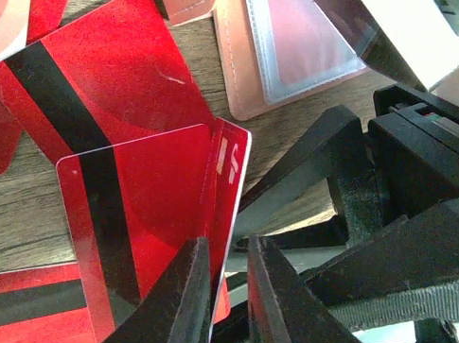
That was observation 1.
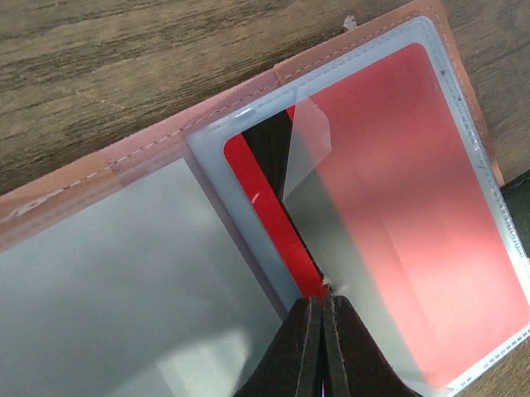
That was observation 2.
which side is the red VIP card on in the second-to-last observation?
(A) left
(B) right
A

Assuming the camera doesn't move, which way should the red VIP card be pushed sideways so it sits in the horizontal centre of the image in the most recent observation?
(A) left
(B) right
A

